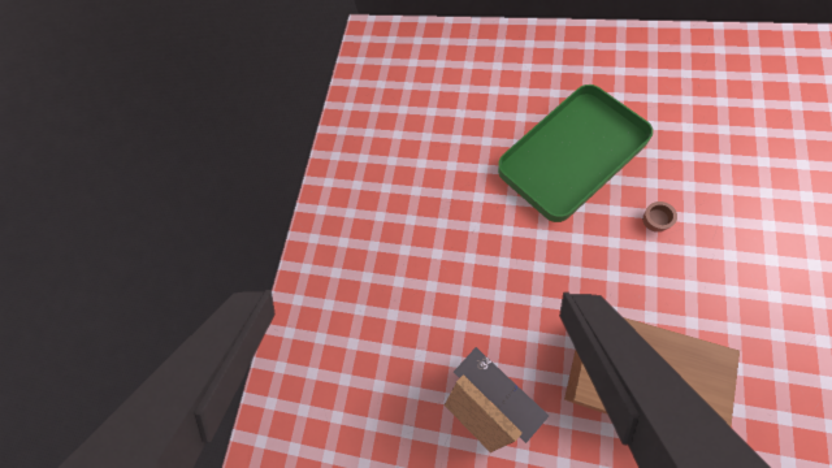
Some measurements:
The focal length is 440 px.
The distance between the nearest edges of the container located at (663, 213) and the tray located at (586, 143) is 2.0 inches.
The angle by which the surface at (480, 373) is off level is 0 deg.
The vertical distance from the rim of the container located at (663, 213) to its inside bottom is 0.4 inches.
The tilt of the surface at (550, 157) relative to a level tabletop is 0 deg.
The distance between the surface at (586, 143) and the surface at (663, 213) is 4.7 inches.
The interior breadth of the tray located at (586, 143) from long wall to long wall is 4.0 inches.
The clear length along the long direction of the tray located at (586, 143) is 6.3 inches.
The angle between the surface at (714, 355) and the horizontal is 0 deg.
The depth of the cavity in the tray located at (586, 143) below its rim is 0.6 inches.
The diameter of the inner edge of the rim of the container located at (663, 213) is 0.9 inches.
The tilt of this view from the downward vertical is 22 deg.
